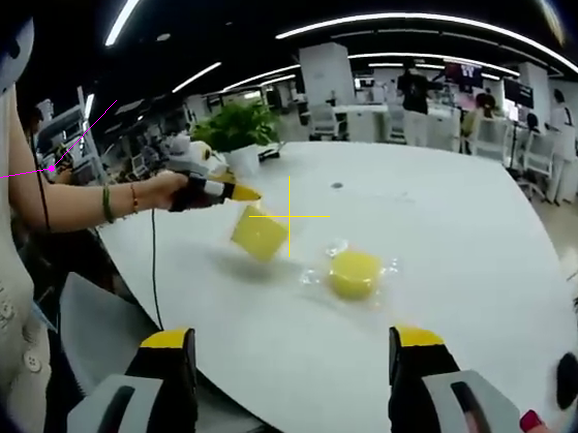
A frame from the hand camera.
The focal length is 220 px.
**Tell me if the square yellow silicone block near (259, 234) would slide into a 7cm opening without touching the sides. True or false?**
False.

